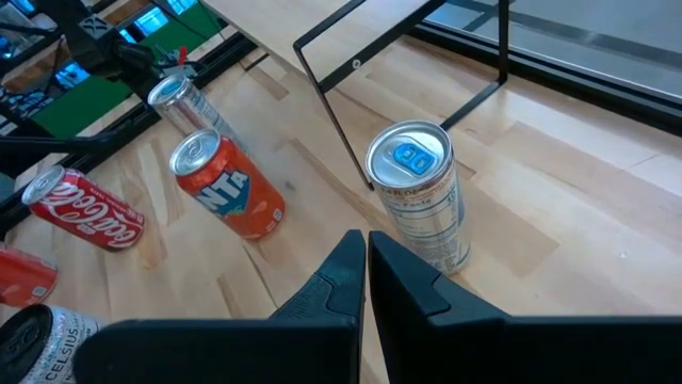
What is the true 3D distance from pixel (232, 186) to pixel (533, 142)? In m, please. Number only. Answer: 0.289
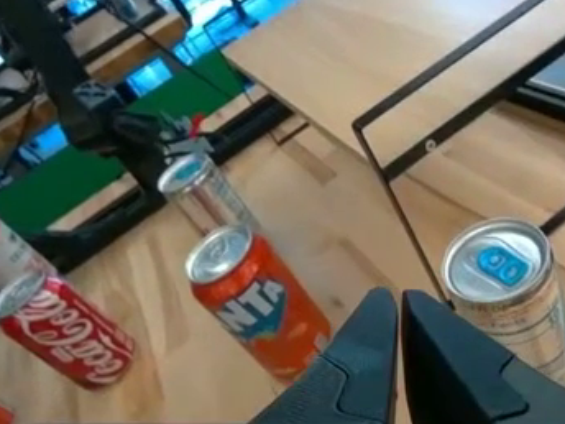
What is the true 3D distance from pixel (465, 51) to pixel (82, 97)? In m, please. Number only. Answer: 0.387
